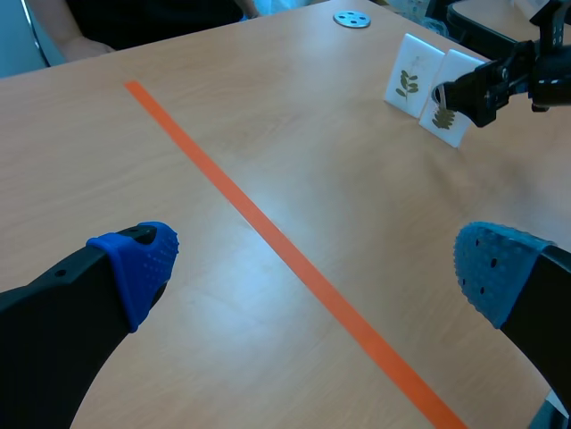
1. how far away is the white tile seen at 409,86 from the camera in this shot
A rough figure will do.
approximately 0.50m
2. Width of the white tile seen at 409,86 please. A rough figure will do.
approximately 0.06m
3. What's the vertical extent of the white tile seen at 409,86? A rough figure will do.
approximately 0.08m
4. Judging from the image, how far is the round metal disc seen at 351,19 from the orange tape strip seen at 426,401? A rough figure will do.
approximately 0.69m
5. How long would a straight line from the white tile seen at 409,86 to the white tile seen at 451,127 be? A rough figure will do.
approximately 0.09m
